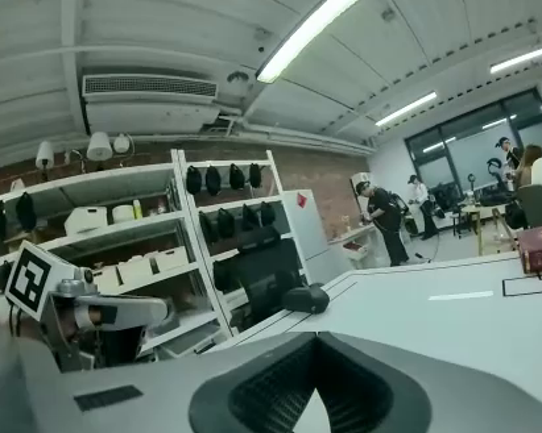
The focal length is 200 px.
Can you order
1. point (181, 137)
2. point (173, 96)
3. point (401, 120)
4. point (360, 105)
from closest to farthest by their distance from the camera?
point (173, 96) < point (181, 137) < point (360, 105) < point (401, 120)

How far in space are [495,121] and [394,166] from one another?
268.6 centimetres

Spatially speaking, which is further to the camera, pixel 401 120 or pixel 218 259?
pixel 401 120

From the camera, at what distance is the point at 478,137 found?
9.155 feet

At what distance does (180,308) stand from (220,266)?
32.17 inches

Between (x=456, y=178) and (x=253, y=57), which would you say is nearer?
(x=253, y=57)

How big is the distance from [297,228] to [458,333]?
83.70 inches

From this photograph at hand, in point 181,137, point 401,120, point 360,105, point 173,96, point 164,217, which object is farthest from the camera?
point 401,120

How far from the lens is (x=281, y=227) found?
7.191ft

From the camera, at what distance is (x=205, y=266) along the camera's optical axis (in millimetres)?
1630

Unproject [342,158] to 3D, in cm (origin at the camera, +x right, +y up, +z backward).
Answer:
(160.0, 138.2, -435.2)

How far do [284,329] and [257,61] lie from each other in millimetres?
2560

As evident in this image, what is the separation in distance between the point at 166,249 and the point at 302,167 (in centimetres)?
257.7

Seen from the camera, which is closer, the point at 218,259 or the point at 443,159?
the point at 218,259

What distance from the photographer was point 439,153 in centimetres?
356.2

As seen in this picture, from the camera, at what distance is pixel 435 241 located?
3.021 metres

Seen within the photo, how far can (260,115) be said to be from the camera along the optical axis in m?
3.079

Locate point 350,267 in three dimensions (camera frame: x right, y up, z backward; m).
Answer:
(1.132, -0.751, -2.668)

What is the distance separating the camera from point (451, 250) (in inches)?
87.69

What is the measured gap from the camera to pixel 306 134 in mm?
3259

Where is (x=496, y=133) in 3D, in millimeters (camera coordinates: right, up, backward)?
(4680, 2020, -2442)

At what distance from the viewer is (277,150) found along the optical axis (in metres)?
3.422

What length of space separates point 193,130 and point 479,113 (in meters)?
5.656
